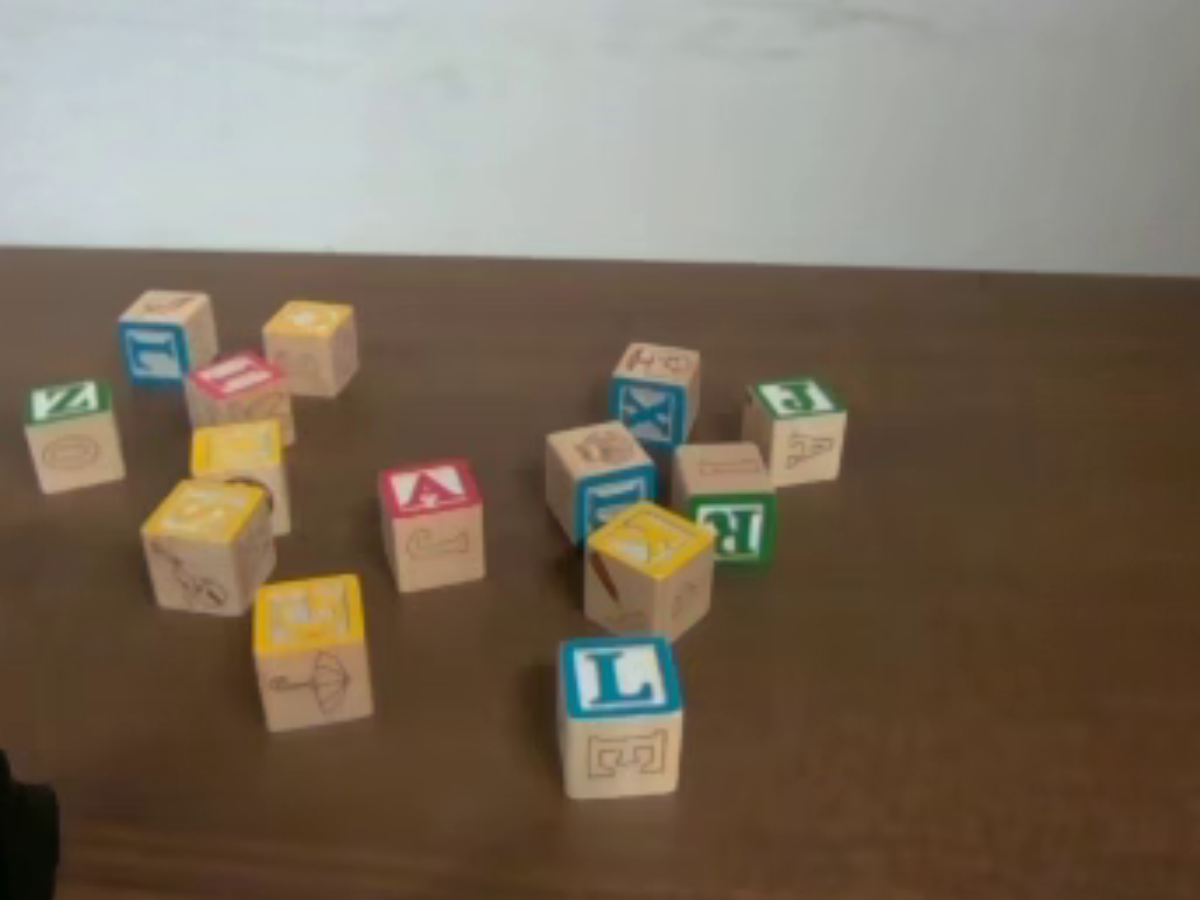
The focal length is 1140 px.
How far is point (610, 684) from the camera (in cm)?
29.9
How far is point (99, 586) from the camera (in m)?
0.381
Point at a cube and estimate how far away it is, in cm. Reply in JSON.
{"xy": [613, 674], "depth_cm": 30.2}
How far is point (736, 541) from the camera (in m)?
0.385
